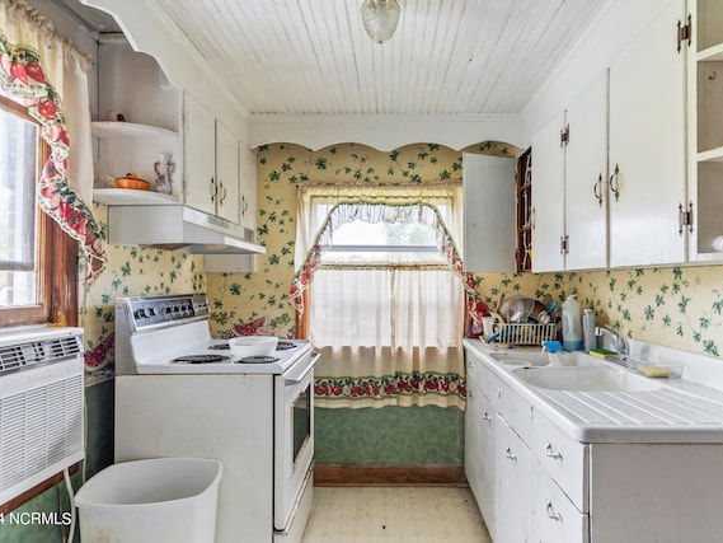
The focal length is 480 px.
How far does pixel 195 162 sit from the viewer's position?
219cm

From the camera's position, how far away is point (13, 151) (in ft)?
5.31

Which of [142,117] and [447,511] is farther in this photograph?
[447,511]

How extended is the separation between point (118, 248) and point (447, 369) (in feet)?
6.72

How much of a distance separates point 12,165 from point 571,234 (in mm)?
2164

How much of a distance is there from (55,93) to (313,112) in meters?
1.63

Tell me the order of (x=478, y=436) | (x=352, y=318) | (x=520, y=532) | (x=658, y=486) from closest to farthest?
(x=658, y=486) < (x=520, y=532) < (x=478, y=436) < (x=352, y=318)

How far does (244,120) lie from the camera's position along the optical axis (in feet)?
9.81

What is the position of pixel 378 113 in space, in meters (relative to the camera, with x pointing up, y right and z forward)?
(0.99, 0.10, 3.00)

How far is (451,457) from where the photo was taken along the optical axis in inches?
123

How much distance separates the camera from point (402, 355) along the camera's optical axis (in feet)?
10.3

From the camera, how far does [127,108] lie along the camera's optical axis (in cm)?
203

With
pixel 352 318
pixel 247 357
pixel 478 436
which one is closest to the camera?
pixel 247 357

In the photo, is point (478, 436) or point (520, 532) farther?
point (478, 436)

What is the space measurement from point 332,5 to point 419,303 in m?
1.86

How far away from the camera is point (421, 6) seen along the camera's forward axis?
1.78 metres

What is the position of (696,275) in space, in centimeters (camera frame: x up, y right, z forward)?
(-1, 123, 174)

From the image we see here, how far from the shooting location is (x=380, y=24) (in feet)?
5.14

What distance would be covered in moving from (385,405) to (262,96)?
2048 millimetres

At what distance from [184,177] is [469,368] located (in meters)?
1.91

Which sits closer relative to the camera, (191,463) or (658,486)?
(658,486)

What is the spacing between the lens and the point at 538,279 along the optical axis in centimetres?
317

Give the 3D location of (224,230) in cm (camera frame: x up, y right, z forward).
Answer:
(19, -64, 222)
